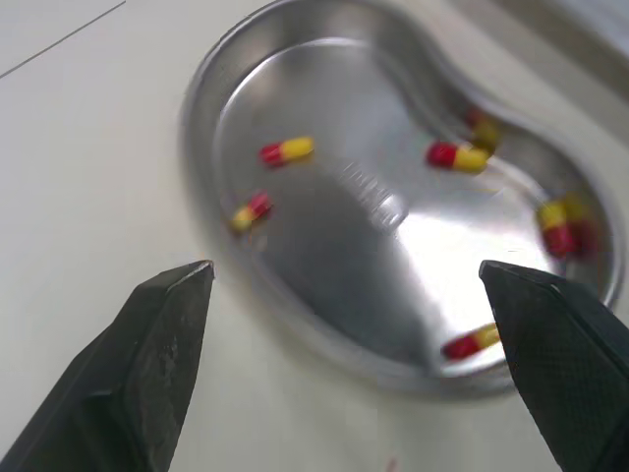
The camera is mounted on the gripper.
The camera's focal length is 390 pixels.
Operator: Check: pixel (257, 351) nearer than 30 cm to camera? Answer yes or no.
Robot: yes
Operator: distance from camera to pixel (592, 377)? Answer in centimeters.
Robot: Approximately 6.2 cm.
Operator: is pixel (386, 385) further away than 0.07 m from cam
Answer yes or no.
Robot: yes
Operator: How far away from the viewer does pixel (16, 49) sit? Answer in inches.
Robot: The camera is 8.9 in from pixel (16, 49).
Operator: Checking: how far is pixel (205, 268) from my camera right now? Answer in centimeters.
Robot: Somewhere near 9.8 cm.
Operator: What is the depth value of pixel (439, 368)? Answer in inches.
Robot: Somewhere near 5.2 in.
